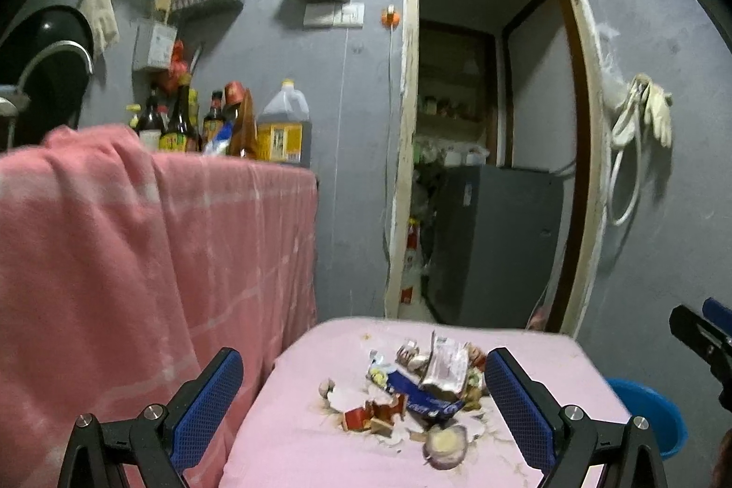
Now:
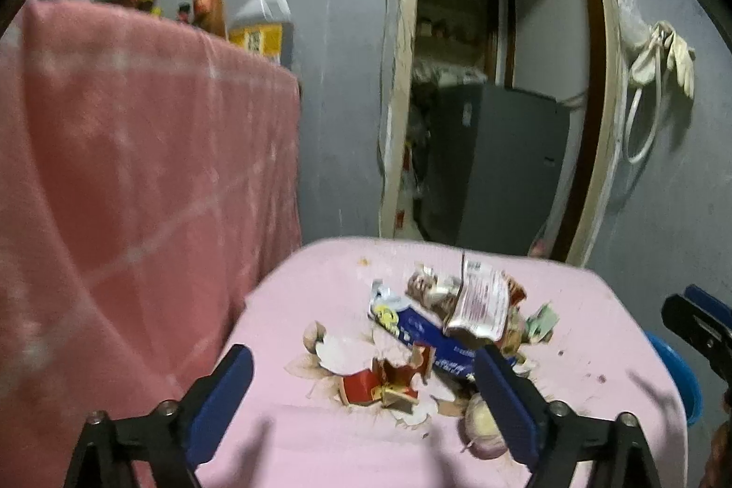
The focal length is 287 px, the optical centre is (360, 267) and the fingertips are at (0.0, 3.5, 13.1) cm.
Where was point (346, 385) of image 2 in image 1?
[347, 418]
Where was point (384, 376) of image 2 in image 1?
[372, 412]
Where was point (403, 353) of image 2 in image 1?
[388, 400]
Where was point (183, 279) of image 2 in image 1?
[236, 342]
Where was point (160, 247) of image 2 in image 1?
[226, 320]
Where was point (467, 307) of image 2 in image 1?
[437, 369]
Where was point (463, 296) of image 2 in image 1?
[434, 362]
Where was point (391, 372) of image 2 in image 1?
[377, 410]
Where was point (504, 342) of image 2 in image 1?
[465, 394]
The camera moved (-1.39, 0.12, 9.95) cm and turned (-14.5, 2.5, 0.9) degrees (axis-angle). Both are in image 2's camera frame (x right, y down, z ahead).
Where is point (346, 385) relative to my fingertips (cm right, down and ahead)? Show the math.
In image 1: (347, 418)
Lens distortion: too large to triangulate
Depth ≈ 16.8 cm
Right of the camera ≈ -0.9 cm
Down from the camera ≈ 7.3 cm
From the fingertips = (right, down, depth) - fingertips = (-0.9, 7.3, 16.8) - (0.0, 3.5, 13.1) = (-0.9, 3.8, 3.7) cm
Is that point where the fingertips would close? no
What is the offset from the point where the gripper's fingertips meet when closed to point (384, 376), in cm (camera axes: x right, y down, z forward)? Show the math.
In image 1: (372, 412)
Lens distortion: too large to triangulate
Depth ≈ 17.1 cm
Right of the camera ≈ 1.4 cm
Down from the camera ≈ 6.8 cm
From the fingertips = (right, down, depth) - fingertips = (1.4, 6.8, 17.1) - (0.0, 3.5, 13.1) = (1.4, 3.3, 4.0) cm
Is that point where the fingertips would close? no
